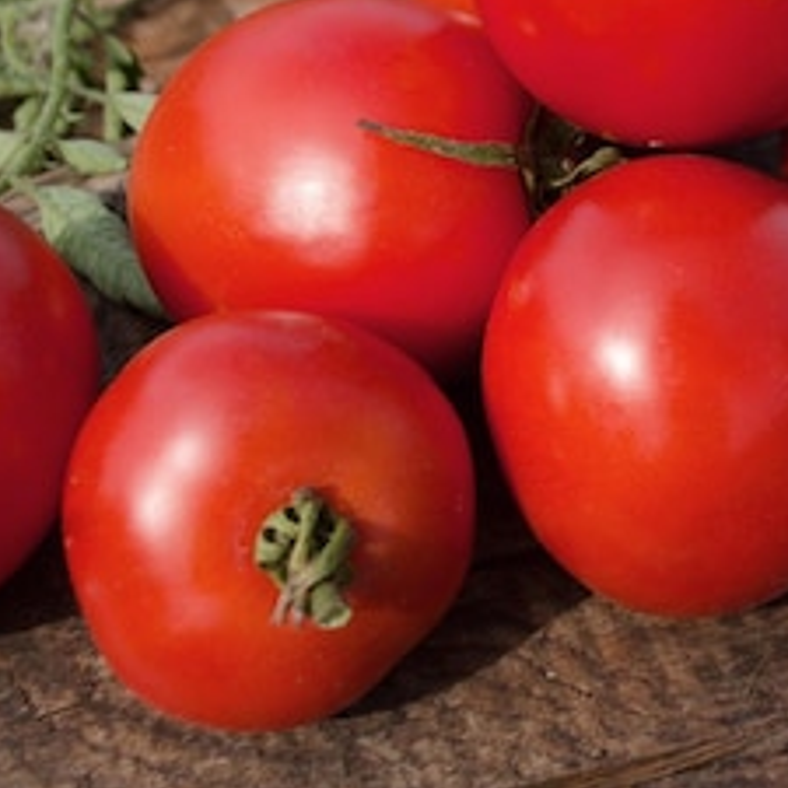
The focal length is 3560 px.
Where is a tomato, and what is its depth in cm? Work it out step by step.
Position in the image: (691, 383)
Edge pixels: (667, 155), (716, 611)
Apparent size = √((716 - 667)² + (611 - 155)²) = 459 px
Real size ≈ 7.3 cm
Depth = focal length · real size / apparent size = 3560 · 7.3 / 459 = 56.6 cm
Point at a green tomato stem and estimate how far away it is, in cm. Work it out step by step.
Position in the image: (306, 562)
Edge pixels: (299, 488), (320, 628)
Apparent size = √((320 - 299)² + (628 - 488)²) = 142 px
Real size ≈ 2.1 cm
Depth = focal length · real size / apparent size = 3560 · 2.1 / 142 = 52.6 cm
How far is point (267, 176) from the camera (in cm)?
59.2
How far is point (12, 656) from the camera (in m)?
0.573
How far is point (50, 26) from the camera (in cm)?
70.8
